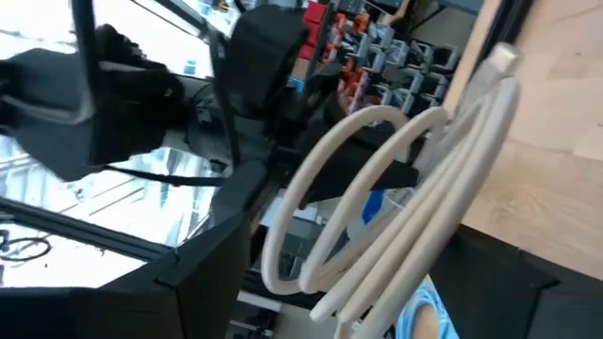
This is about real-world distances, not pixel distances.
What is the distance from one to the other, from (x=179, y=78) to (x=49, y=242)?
124.28 inches

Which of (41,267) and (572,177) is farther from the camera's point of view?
(41,267)

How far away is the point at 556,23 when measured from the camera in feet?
1.451

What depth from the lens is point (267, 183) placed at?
0.153 metres

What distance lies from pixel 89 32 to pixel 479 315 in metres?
0.178

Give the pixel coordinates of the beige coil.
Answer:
[396,207]

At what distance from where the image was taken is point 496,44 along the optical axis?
0.557 metres

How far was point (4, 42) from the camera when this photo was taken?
6.469 ft

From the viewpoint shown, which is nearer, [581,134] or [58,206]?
[581,134]

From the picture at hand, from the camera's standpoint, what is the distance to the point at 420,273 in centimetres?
8.4

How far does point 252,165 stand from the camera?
0.156 meters

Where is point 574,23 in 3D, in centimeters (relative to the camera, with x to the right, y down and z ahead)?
(36.9, -20.2, 41.0)

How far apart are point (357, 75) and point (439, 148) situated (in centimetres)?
208.6

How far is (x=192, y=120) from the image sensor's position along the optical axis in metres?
0.202

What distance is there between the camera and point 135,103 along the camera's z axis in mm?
166

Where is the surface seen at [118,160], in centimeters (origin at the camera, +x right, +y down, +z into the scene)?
(-10.1, -0.6, 16.6)

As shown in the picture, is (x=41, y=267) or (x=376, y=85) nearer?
(x=376, y=85)

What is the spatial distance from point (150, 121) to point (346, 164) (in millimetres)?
122
